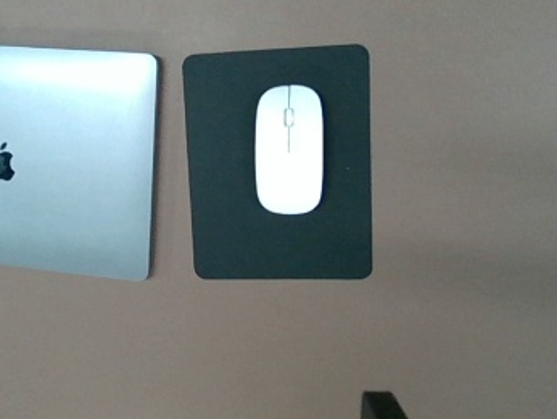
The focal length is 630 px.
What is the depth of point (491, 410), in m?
0.568
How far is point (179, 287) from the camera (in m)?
0.599
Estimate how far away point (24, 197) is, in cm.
60.1
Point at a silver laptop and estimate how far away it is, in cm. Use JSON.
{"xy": [8, 155], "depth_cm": 59.6}
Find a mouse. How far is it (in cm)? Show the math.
Pixel: (287, 124)
Edge pixels: (288, 86), (288, 213)
Apparent size = 213 - 86 = 127 px
Actual size ≈ 11.2 cm
Depth = focal length * actual size / apparent size = 630 * 11.2 / 127 = 55.6 cm
